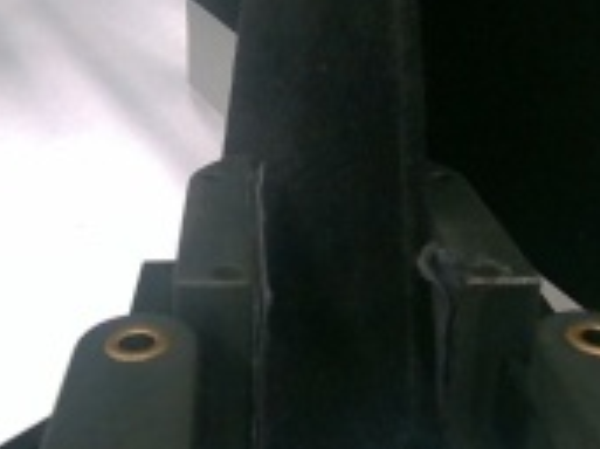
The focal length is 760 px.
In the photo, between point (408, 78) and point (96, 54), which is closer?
point (408, 78)

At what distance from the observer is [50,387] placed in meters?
0.170

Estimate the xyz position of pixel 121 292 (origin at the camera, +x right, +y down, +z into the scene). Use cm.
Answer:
(-4.3, 1.6, 18.2)

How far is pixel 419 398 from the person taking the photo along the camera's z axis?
0.078 meters

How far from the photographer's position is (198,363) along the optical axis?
0.068 meters

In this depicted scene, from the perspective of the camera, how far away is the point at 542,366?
70 mm

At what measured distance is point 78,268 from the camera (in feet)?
0.620

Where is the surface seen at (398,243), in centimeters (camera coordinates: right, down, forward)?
(1.0, 0.2, 8.2)

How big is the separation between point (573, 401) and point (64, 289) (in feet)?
0.478

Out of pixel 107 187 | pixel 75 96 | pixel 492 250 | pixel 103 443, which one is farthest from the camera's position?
pixel 75 96

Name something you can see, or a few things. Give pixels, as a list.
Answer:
- thin black leg (328, 145)

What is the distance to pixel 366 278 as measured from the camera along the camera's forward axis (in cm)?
8.4

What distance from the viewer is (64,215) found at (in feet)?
0.658

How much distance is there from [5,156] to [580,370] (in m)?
0.191

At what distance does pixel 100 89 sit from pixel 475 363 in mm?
181

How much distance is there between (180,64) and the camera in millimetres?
229

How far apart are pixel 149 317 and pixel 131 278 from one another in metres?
0.114

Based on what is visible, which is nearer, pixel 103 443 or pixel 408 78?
pixel 103 443
